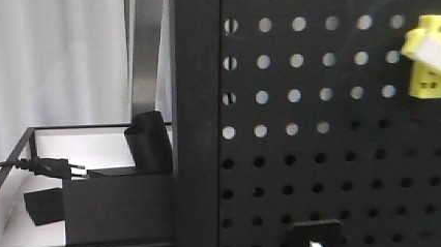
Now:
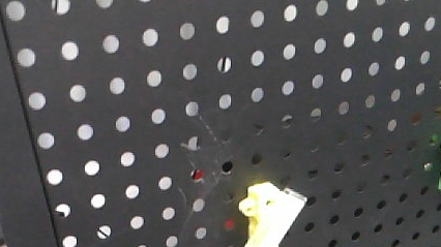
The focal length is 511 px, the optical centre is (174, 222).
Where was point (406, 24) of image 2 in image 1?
out of view
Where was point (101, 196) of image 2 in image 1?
out of view
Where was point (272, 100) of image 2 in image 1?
out of view
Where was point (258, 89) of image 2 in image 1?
out of view
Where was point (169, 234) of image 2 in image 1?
[329, 52]
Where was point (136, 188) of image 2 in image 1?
out of view
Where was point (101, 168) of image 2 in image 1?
out of view
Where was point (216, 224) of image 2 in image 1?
[380, 56]
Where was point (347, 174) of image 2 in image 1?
out of view
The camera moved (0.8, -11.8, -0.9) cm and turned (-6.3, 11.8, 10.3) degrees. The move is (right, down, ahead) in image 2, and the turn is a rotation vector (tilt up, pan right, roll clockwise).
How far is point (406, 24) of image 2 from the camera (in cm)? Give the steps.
Same point in image 1: out of view, so can't triangulate
Depth: about 24.4 cm
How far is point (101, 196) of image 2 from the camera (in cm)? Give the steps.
Same point in image 1: out of view, so can't triangulate
Depth: about 22.2 cm
